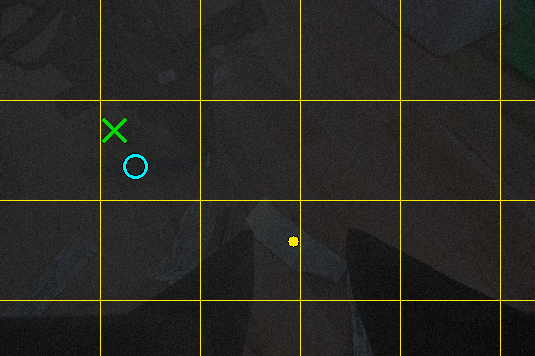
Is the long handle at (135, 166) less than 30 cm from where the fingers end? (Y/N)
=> Y
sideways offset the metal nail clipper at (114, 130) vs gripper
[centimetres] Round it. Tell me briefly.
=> For the metal nail clipper at (114, 130): 17 cm left.
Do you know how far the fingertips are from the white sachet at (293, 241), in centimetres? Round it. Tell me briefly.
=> About 15 cm from the white sachet at (293, 241).
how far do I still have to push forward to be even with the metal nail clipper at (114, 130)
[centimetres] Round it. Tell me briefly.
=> Roughly 22 cm ahead of the tips.
